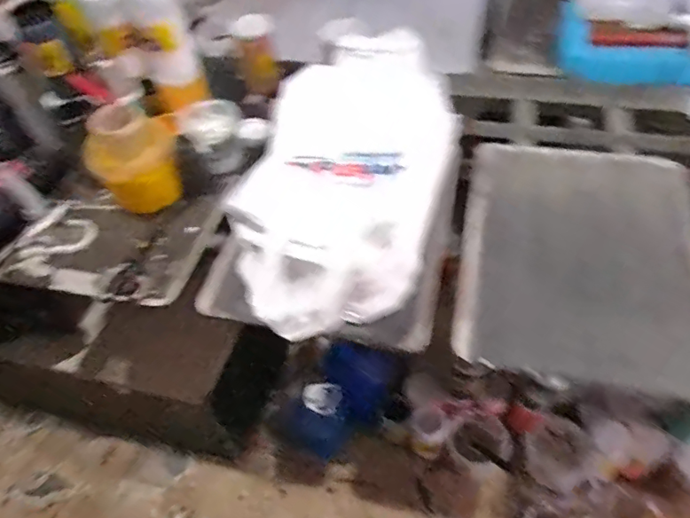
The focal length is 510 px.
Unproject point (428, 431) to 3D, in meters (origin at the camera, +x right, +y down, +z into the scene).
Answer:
(0.241, 0.497, 1.470)

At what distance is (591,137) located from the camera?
1.19m

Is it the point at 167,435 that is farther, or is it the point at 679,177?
the point at 167,435

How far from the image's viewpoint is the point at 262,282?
0.84 m

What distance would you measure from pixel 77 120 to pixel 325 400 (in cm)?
87.0

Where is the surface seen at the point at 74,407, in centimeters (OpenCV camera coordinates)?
(-77.4, 42.6, 146.1)

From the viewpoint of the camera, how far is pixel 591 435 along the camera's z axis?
4.477ft

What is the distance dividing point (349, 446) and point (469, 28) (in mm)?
1356

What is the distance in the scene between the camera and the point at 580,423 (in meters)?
1.38

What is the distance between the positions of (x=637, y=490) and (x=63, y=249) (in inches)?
59.17

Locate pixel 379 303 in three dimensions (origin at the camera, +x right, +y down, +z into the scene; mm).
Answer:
(58, 75, 860)

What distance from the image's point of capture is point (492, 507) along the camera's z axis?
1.39 m

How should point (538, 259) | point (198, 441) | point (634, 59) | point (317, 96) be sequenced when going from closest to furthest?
1. point (538, 259)
2. point (317, 96)
3. point (634, 59)
4. point (198, 441)

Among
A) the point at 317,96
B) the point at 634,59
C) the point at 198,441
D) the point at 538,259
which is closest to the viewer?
the point at 538,259

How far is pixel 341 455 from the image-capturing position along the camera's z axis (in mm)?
1512

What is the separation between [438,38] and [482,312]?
1.08 meters

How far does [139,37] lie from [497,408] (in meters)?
1.25

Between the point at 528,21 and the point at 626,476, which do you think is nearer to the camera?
the point at 626,476

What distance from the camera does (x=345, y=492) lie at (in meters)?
1.49

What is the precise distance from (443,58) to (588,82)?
0.52 m

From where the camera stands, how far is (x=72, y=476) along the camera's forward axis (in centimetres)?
151.5

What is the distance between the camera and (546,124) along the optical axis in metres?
1.25
